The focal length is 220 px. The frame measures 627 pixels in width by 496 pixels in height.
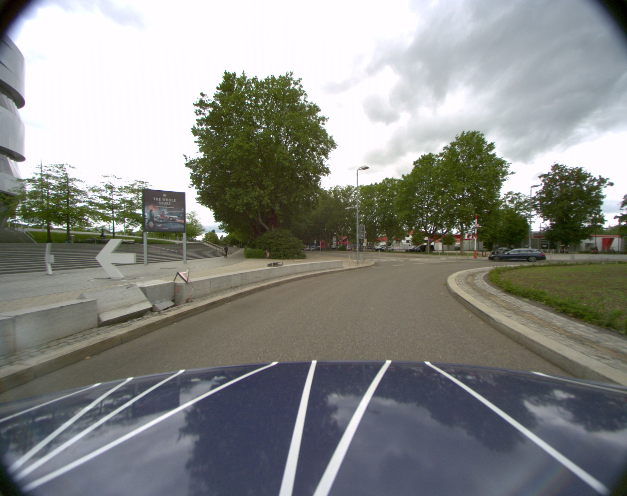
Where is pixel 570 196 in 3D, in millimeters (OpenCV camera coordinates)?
(44212, -9365, 38105)

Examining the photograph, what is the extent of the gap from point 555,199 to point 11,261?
70.8 m

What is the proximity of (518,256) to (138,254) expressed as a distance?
42136 mm

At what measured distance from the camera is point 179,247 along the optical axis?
35565 mm

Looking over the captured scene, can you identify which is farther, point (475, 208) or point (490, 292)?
point (475, 208)

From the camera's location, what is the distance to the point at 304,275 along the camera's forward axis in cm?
1227

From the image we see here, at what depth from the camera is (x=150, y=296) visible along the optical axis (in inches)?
212

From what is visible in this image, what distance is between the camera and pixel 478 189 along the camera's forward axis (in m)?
34.5

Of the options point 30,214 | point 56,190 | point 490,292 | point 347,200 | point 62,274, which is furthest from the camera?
point 347,200

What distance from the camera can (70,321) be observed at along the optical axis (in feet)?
12.0

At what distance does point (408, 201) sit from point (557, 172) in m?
26.5

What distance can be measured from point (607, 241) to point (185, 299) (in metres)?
72.6

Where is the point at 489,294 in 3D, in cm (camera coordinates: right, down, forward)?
(592, 150, 745)

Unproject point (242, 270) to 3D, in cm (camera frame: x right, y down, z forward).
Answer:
(-469, 133, 1432)

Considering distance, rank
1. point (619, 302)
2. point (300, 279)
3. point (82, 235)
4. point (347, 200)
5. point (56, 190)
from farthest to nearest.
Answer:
point (347, 200) > point (82, 235) > point (56, 190) > point (300, 279) > point (619, 302)

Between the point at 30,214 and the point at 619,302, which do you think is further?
the point at 30,214

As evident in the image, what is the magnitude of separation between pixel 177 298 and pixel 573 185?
62143 mm

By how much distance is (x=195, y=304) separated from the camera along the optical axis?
20.7 ft

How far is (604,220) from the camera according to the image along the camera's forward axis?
121ft

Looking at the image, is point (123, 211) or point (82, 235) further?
point (82, 235)

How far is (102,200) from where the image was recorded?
116ft

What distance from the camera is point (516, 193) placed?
4761 cm

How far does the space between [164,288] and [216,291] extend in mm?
1612
